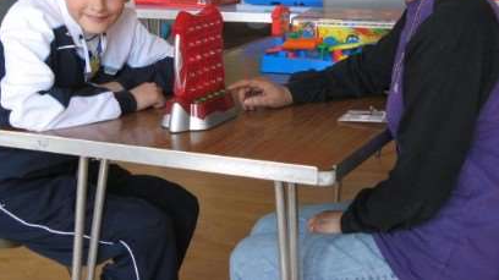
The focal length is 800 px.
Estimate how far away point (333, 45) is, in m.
2.047
